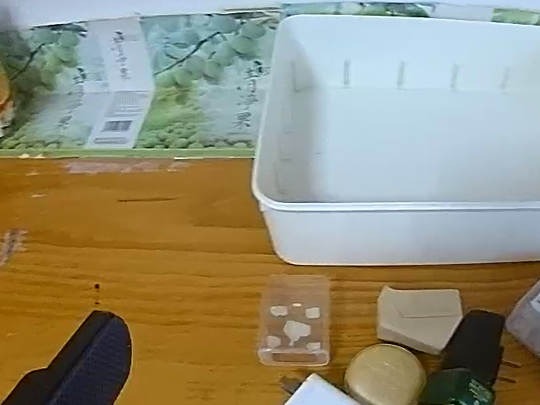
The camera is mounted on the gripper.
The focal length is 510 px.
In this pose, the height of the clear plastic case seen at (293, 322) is 16 mm.
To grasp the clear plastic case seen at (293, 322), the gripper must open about 50 mm.
